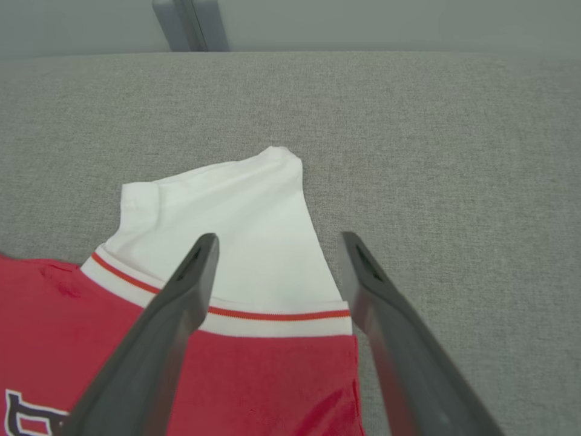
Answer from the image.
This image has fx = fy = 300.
From the camera's viewpoint, the closer of the spot at pixel (377, 212) and the pale wall at (363, 24) is the spot at pixel (377, 212).
The camera is separated from the spot at pixel (396, 203) by 20.3 cm.
Measured from the camera, the spot at pixel (356, 157) is 21.4 cm away.
The distance from the camera to the white sleeve at (241, 199) comes out to 19.0 cm.
